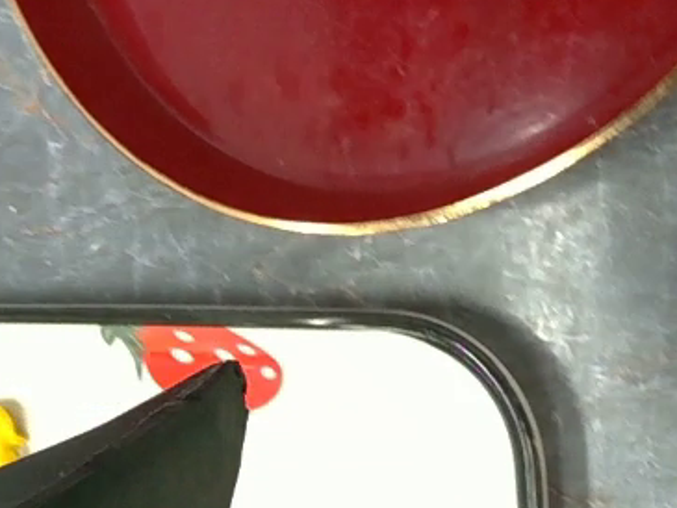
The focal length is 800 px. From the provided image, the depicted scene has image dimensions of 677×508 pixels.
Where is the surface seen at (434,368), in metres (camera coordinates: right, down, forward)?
(0.029, 0.034, 0.236)

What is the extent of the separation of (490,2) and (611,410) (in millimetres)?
119

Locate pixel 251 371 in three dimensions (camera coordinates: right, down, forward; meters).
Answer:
(-0.029, 0.041, 0.288)

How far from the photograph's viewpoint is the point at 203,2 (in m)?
0.283

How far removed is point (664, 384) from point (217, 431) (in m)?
0.127

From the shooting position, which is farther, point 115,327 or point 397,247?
point 115,327

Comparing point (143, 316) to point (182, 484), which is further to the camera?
point (143, 316)

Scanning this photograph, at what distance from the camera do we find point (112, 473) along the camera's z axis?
4.02 inches

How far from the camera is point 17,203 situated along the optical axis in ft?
1.184

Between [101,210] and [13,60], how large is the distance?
7.4 centimetres

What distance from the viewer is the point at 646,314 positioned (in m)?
0.206

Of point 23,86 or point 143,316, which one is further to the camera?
point 23,86

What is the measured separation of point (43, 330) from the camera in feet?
1.154

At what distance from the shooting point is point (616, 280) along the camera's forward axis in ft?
0.689

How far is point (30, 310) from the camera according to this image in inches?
13.72

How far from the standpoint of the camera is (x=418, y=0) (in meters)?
0.234

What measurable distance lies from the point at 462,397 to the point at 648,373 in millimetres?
55

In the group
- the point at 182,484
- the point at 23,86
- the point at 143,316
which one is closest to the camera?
the point at 182,484

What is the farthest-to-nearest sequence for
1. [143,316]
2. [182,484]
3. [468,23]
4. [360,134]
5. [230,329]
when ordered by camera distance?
[143,316] → [230,329] → [360,134] → [468,23] → [182,484]

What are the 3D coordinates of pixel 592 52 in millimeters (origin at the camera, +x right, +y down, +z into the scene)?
(67, -53, 204)

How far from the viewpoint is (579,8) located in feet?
0.672

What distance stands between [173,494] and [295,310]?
144mm

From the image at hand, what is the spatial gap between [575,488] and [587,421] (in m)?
0.021
